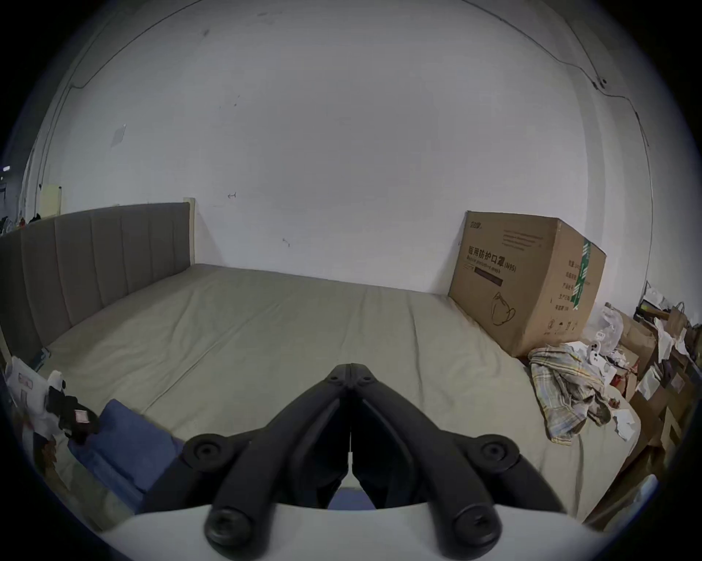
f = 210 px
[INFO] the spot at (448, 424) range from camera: 30.9 centimetres
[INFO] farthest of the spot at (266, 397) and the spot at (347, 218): the spot at (347, 218)
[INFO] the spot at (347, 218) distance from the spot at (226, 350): 78.5 centimetres
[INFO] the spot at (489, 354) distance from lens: 55.6 centimetres
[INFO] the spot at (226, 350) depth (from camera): 42.1 centimetres
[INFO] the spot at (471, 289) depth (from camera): 89.6 centimetres
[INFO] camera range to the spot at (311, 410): 6.9 centimetres
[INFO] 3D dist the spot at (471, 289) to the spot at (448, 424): 74.7 centimetres
